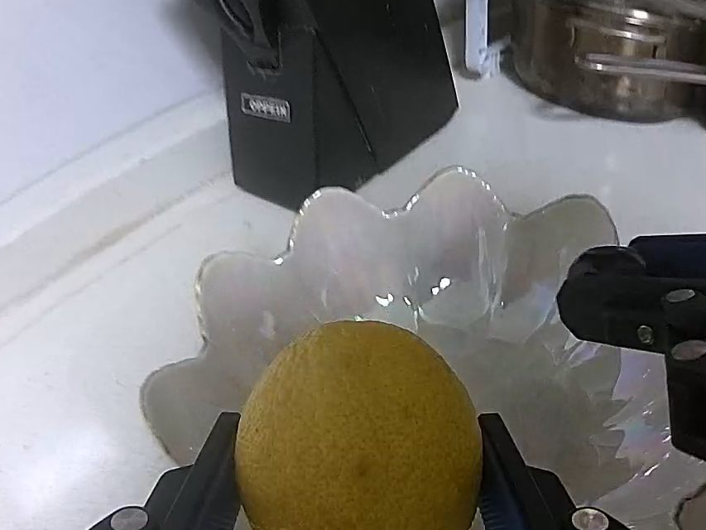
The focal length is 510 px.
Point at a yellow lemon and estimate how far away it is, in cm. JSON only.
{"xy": [357, 443], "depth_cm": 8.9}
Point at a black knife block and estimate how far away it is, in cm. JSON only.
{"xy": [357, 89], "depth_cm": 28.6}
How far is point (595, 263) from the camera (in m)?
0.138
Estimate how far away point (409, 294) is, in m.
0.230
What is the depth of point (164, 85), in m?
0.310
